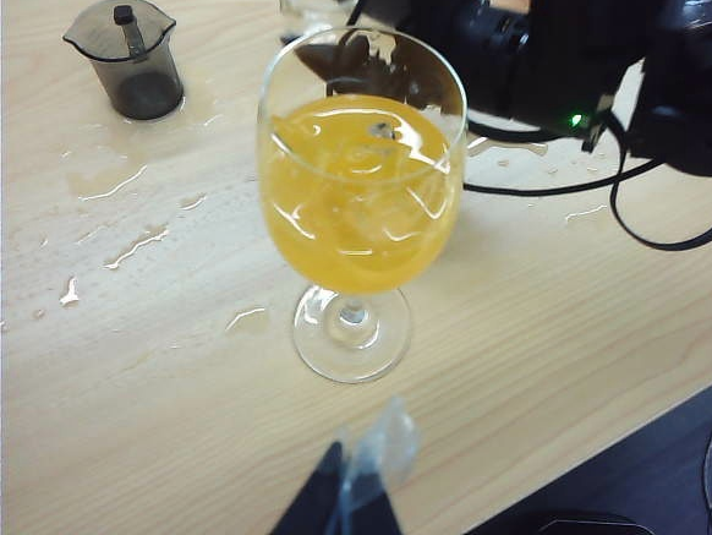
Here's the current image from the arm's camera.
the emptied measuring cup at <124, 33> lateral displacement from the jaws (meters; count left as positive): 0.187
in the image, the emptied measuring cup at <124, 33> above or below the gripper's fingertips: above
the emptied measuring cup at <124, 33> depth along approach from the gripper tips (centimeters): 34.2
